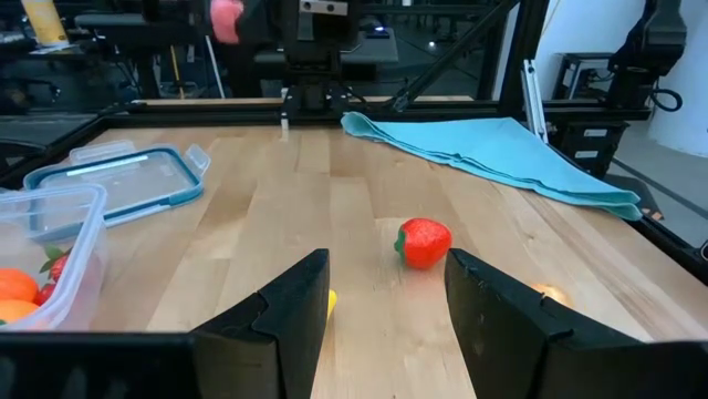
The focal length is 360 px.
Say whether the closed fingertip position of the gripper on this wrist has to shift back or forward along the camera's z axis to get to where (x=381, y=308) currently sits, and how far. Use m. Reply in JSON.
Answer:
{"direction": "forward", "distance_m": 0.174}

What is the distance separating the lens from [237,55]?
88.6 centimetres

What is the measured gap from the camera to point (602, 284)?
0.310 meters

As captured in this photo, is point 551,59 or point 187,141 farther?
point 551,59

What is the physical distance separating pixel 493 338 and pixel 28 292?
0.322 metres

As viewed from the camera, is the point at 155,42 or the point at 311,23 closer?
the point at 311,23

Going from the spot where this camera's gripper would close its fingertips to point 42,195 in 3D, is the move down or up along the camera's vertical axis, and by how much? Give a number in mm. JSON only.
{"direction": "up", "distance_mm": 26}

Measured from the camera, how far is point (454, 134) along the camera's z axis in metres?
0.582

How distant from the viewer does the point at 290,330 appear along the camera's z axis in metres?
0.065

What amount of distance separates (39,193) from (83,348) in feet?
1.282

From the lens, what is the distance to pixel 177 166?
47.9 centimetres

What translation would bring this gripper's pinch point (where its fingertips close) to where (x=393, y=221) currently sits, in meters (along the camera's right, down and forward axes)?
(0.029, 0.000, 0.279)

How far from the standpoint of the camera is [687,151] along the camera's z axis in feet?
9.044

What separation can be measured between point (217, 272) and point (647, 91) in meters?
0.806

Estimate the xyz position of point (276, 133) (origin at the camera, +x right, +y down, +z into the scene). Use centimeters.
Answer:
(-13.8, -11.8, 60.5)

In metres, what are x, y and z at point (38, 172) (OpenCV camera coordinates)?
(-0.400, -0.039, 0.444)

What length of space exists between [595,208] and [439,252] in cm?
23.7

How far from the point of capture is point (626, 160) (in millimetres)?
2639

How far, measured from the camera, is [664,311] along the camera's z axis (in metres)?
0.284

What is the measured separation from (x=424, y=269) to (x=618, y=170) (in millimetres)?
2851

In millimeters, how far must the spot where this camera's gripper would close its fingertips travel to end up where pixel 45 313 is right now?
206

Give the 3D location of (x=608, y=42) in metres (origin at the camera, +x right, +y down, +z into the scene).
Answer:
(2.193, -1.399, 3.091)

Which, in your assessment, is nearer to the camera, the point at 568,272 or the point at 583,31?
the point at 568,272

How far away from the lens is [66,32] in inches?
65.75

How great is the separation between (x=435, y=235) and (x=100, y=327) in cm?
26.8

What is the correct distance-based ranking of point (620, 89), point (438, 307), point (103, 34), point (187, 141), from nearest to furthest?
point (438, 307), point (187, 141), point (620, 89), point (103, 34)

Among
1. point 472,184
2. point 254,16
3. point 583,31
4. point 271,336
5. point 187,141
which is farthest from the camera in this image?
point 583,31
